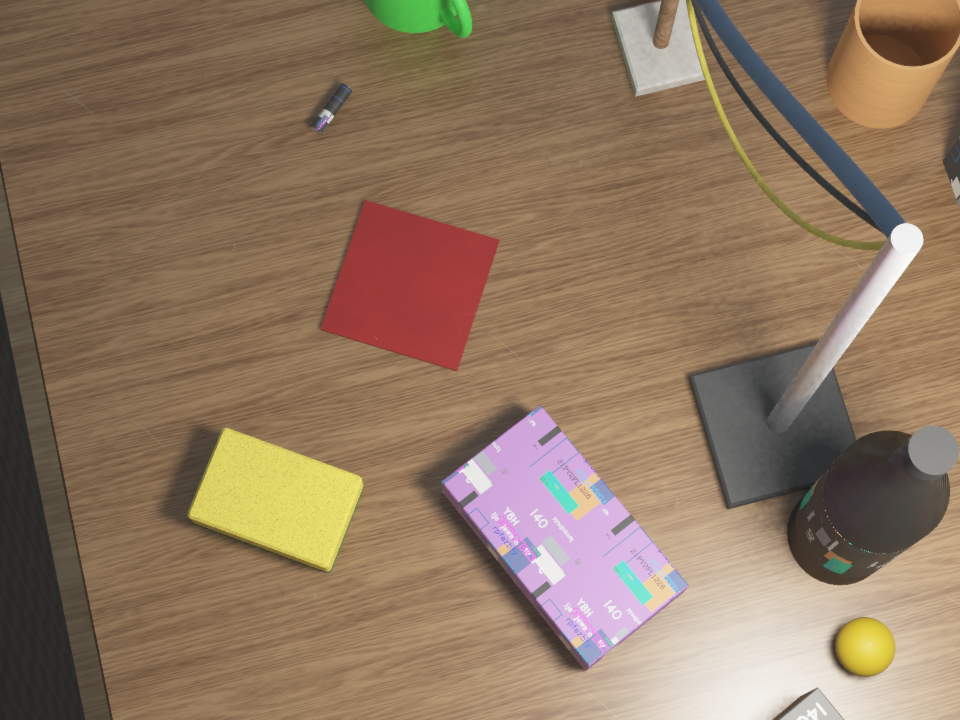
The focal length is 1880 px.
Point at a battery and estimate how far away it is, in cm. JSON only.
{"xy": [331, 109], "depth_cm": 147.8}
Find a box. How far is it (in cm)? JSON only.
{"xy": [563, 537], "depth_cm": 136.1}
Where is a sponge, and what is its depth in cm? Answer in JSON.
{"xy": [276, 500], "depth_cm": 137.7}
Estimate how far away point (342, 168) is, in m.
1.476
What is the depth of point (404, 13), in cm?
147.2
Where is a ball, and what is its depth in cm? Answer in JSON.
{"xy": [865, 646], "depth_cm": 134.0}
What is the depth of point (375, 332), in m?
1.438
